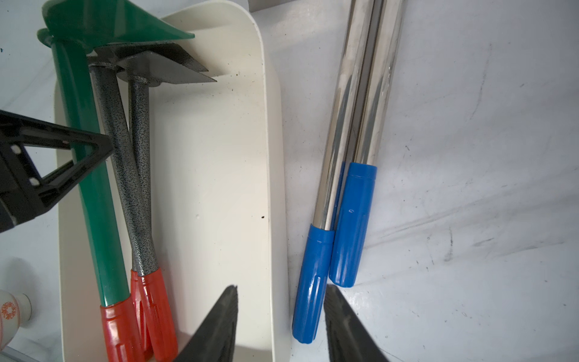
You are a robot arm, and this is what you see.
- Euclidean distance to the storage box at (213, 188) from fingertips: 7.2 in
